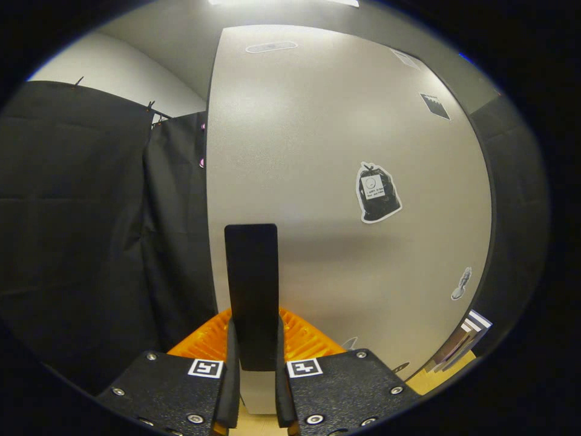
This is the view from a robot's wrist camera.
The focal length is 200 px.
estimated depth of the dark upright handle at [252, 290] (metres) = 0.118
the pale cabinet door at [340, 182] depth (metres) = 0.151
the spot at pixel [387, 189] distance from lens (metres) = 0.153
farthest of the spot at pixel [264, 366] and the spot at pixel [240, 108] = spot at pixel [240, 108]
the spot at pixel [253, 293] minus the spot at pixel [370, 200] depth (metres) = -0.034
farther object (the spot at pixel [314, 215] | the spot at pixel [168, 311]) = spot at pixel [168, 311]
